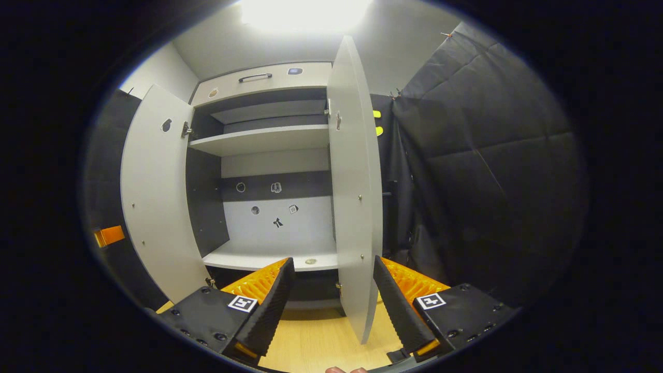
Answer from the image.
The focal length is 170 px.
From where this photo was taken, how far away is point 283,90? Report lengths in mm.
Roughly 388 millimeters.
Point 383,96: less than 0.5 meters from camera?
no
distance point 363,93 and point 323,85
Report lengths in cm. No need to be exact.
About 31 centimeters apart.
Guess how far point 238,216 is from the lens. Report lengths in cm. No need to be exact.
The depth is 60 centimeters.
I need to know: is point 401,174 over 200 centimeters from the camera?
no
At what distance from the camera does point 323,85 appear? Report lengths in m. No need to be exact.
It's 0.39 meters away.
